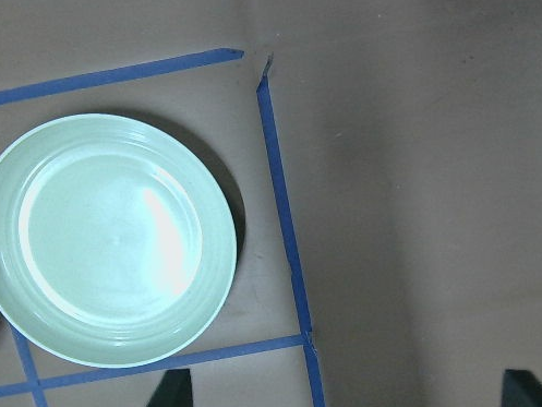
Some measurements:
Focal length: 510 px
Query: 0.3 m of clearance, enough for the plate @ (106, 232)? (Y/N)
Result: Y
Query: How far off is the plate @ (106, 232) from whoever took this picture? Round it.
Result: 41 cm
